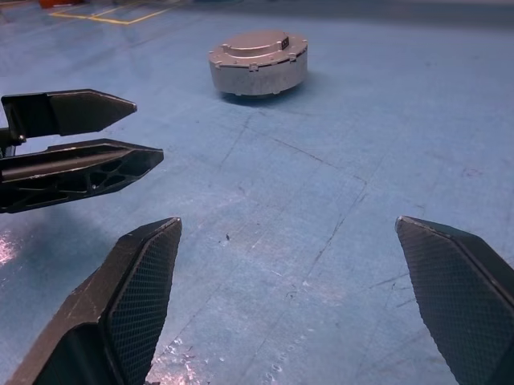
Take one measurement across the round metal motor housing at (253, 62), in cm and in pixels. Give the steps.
Physical size ≈ 8.9 cm
Endpoints: (210, 66), (307, 59)
Apparent size = √((307 - 210)² + (66 - 59)²) = 97 px
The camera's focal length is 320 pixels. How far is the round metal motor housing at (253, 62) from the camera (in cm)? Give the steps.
Depth = focal length × physical size / apparent size = 320 × 8.9 / 97 = 29.4 cm
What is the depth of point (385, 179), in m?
0.20
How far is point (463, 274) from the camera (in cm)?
7.0
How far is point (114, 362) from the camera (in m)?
0.06
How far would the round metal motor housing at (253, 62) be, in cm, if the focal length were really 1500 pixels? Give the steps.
Depth = focal length × physical size / apparent size = 1500 × 8.9 / 97 = 137.6 cm
